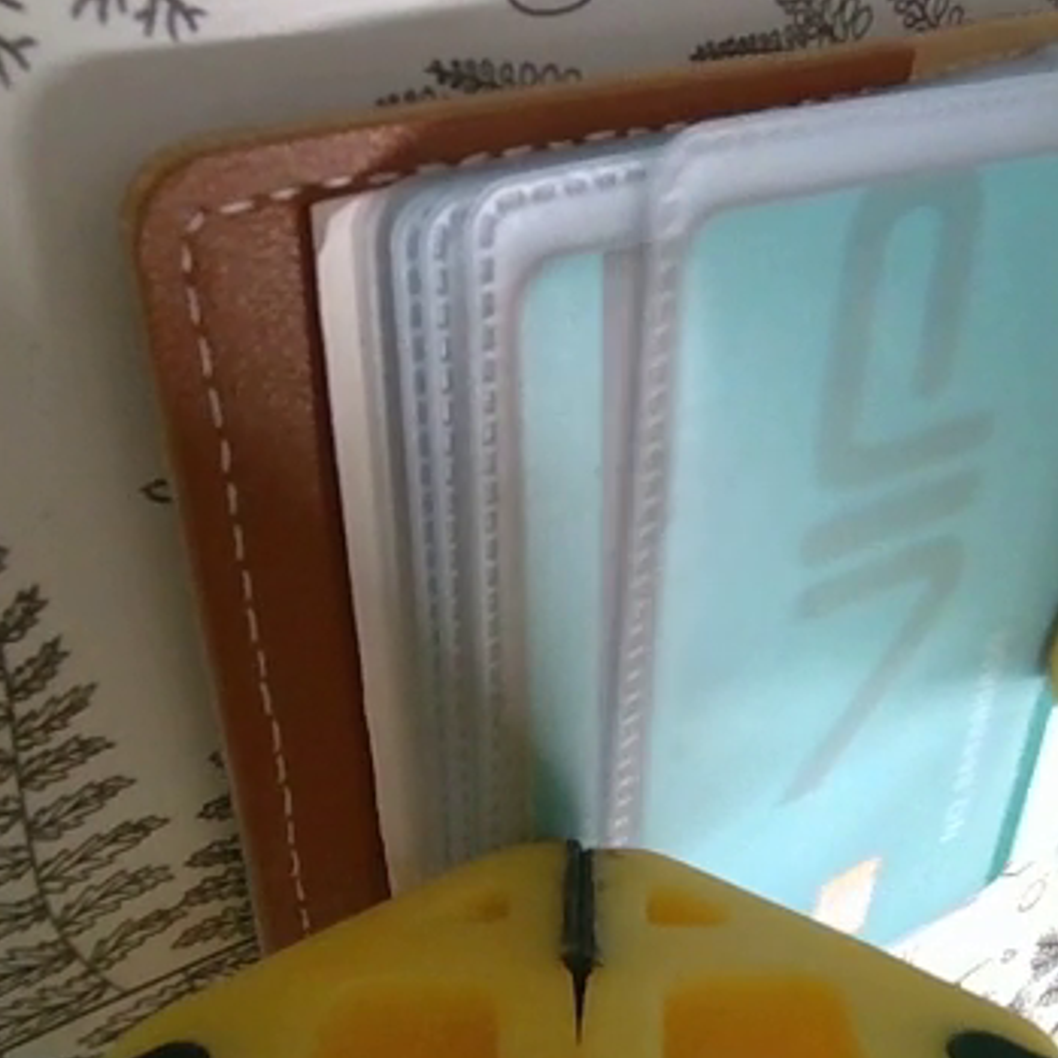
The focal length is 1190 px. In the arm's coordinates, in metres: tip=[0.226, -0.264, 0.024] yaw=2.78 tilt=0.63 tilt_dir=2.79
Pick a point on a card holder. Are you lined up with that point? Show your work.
Card holder: at (256, 595)
Where the gripper would land if lowered straight down: (492, 824)
Offset right in the picture ≈ -0.019 m
Offset up in the picture ≈ 0.033 m
Picture right, in the arm's axes = (cos(yaw), sin(yaw)) = (cos(2.78), sin(2.78)) = (-0.935, 0.354)
Picture up, in the arm's axes = (-sin(yaw), cos(yaw)) = (-0.354, -0.935)
Move = offset right · picture right + offset up · picture up = -0.019 · (-0.935, 0.354) + 0.033 · (-0.354, -0.935) = (0.006, -0.038) m
New position = tip + move = (0.226, -0.264) + (0.006, -0.038) = (0.232, -0.302) m
Length of the move = √(0.006² + (-0.038)²) = 0.038 m
Lined up (within 0.02 m)? 0.038 ≥ 0.02, so no
